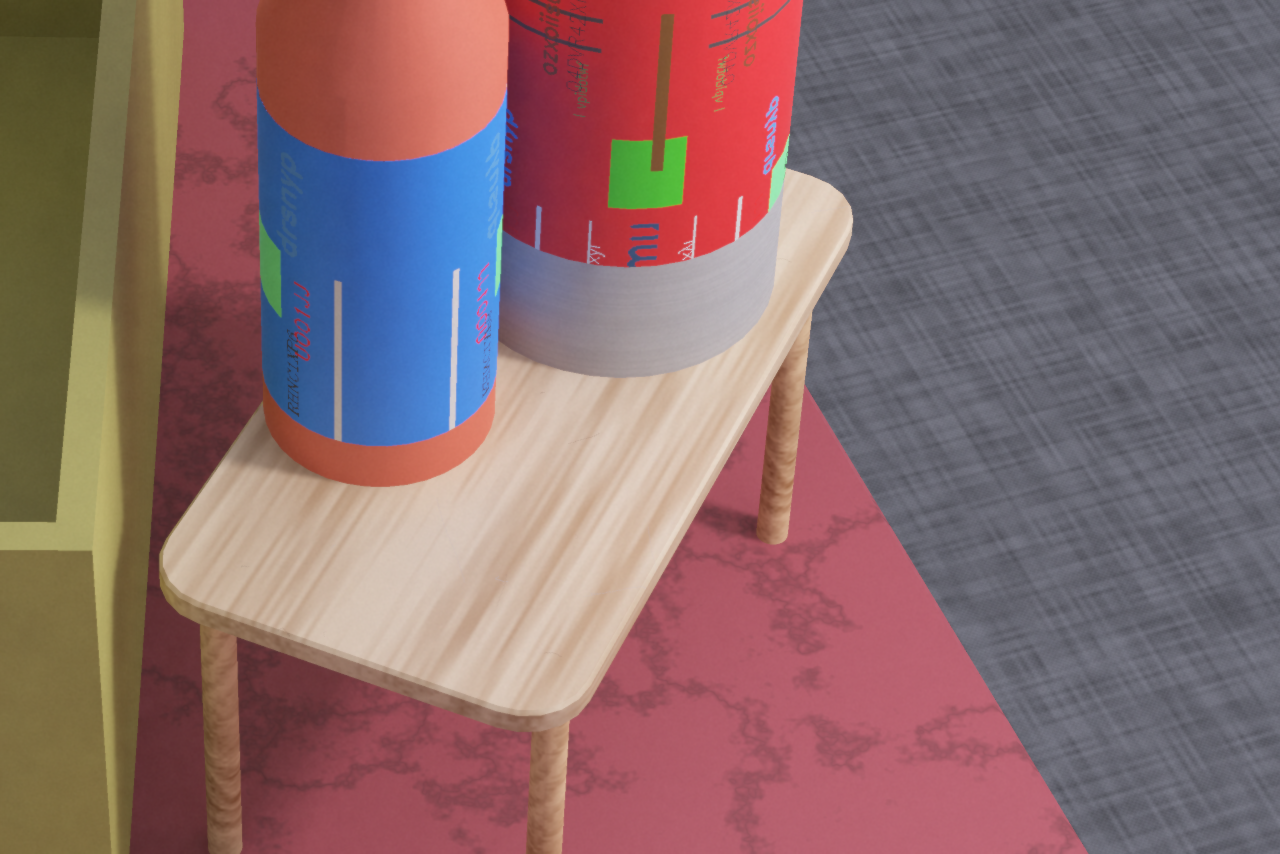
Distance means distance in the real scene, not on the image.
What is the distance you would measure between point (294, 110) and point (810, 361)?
128.1 cm

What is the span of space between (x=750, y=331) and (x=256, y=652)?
0.596ft

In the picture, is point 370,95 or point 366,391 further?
point 366,391

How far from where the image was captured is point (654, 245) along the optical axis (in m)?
1.056

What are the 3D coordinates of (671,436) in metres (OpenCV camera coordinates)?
(0.008, 0.002, 1.074)

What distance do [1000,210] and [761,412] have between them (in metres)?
1.103

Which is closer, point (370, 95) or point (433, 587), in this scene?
point (370, 95)

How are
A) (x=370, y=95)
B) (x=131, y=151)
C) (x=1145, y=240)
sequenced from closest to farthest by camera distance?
(x=370, y=95) < (x=131, y=151) < (x=1145, y=240)

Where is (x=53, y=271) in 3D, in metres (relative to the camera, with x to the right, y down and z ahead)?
(-0.183, -0.049, 1.281)

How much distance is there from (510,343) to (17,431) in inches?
8.14

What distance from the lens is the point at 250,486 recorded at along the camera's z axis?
1053mm

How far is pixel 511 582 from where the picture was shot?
1034mm

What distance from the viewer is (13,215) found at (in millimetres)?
1298

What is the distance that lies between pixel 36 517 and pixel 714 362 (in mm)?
231

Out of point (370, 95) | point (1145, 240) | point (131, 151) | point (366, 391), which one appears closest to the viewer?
point (370, 95)

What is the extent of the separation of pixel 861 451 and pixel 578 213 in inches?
45.58

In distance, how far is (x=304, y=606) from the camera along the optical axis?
102.5cm

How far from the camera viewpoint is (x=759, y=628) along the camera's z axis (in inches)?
46.99

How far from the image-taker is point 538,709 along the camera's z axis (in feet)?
3.296

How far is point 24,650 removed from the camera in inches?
39.13

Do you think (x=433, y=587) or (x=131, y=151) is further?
(x=131, y=151)

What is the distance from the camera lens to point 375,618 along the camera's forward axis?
1023 millimetres

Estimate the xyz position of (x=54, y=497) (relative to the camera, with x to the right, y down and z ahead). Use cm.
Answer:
(-17.3, 2.1, 121.2)
